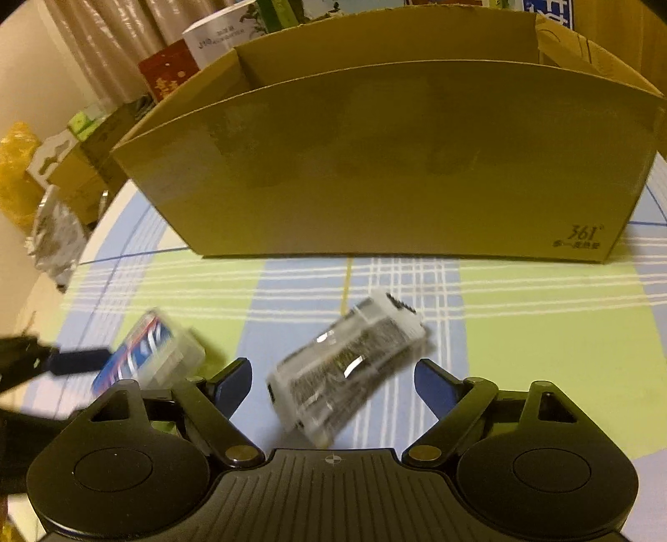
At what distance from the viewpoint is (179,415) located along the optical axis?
3.06 inches

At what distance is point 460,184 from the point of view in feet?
0.460

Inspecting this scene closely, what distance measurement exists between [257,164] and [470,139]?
109 mm

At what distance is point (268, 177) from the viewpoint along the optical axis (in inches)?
6.42

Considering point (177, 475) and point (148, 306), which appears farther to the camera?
point (148, 306)

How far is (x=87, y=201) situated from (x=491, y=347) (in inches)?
49.48

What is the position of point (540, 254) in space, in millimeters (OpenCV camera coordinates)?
(132, -22, 166)

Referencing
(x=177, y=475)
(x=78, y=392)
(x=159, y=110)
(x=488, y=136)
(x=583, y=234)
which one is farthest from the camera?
(x=78, y=392)

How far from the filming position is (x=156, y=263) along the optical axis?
279 mm

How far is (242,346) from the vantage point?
199 millimetres

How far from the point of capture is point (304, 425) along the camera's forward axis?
140 millimetres

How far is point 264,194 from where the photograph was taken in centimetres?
17.5

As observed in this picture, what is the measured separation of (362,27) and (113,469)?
348mm

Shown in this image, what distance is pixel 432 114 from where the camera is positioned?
0.364 feet

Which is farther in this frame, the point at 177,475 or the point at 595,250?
the point at 595,250

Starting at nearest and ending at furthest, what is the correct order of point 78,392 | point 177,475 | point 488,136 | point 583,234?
point 177,475
point 488,136
point 583,234
point 78,392

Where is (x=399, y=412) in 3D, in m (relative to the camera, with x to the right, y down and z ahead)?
(0.034, 0.064, 0.151)

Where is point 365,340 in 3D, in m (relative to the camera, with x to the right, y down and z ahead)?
(0.016, 0.026, 0.154)

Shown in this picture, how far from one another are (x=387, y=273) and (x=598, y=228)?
14.1cm

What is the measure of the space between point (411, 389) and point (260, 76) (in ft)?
1.134

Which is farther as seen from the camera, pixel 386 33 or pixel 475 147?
pixel 386 33

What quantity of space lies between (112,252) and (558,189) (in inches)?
17.46

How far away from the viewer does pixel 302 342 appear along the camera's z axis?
0.190 meters
